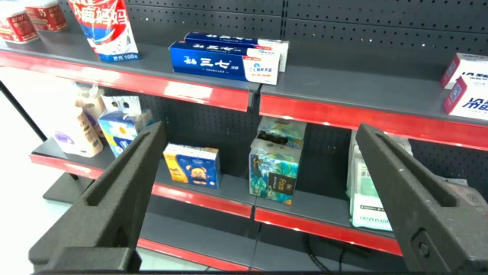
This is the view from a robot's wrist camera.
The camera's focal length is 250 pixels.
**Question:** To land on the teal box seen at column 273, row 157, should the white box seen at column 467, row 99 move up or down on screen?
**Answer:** down

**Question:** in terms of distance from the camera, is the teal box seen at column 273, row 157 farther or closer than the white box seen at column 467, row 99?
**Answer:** farther

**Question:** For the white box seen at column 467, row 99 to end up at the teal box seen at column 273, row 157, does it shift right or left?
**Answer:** left

